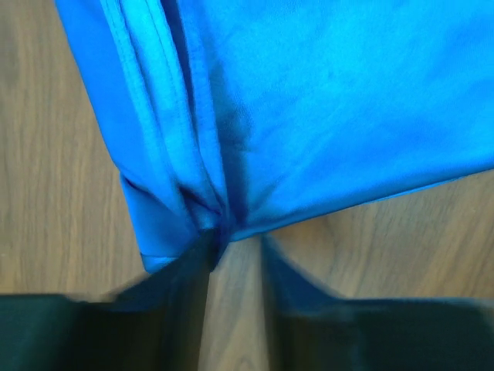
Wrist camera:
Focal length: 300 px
**How far sideways must you move the gripper to be aligned with the bright blue satin cloth napkin at x=252, y=116?**
0.009 m to the right.

**How far is the bright blue satin cloth napkin at x=252, y=116 beyond where the jaws currently end, along the gripper axis?**
About 0.047 m.

